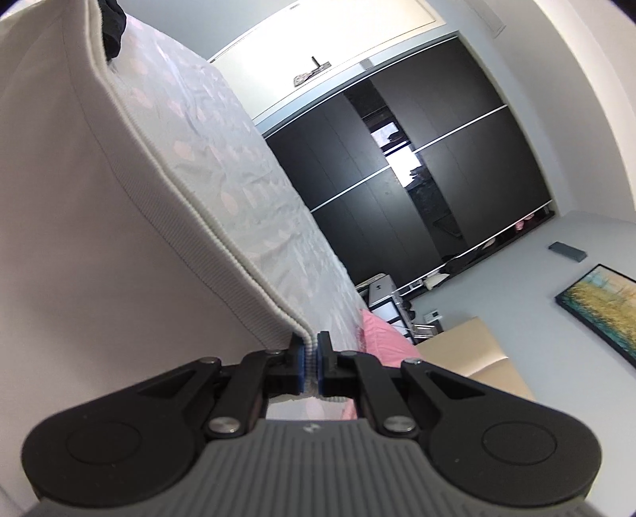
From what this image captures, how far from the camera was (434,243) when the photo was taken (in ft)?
7.183

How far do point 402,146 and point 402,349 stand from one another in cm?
166.6

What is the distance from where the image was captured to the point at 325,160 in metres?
2.177

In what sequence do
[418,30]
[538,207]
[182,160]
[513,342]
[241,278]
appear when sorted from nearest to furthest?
[241,278] < [182,160] < [513,342] < [418,30] < [538,207]

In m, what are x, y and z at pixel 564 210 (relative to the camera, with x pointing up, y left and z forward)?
(0.493, -2.144, 1.820)

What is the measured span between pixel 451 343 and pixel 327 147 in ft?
5.364

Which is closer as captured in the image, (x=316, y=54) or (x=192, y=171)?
(x=192, y=171)

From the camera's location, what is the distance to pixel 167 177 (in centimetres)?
10.3

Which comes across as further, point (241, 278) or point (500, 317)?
point (500, 317)

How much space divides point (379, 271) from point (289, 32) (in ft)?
7.002

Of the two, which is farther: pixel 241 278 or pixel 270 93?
pixel 270 93

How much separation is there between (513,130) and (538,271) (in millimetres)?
1180

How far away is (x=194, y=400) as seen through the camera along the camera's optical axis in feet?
0.214

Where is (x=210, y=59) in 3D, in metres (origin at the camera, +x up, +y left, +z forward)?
(1.819, 0.893, 2.005)

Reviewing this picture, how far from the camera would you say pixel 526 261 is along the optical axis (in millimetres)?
1720

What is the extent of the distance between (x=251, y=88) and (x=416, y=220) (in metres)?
1.700

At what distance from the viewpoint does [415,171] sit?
6.796 ft

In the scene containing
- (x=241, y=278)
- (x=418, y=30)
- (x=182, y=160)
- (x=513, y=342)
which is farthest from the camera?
(x=418, y=30)

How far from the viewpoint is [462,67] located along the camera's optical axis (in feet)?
5.714

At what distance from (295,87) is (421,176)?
119.6 cm

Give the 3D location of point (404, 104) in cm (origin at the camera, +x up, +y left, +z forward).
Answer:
(124.5, -68.9, 193.7)

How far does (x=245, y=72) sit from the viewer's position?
2.029m

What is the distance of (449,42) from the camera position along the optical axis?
1693 mm
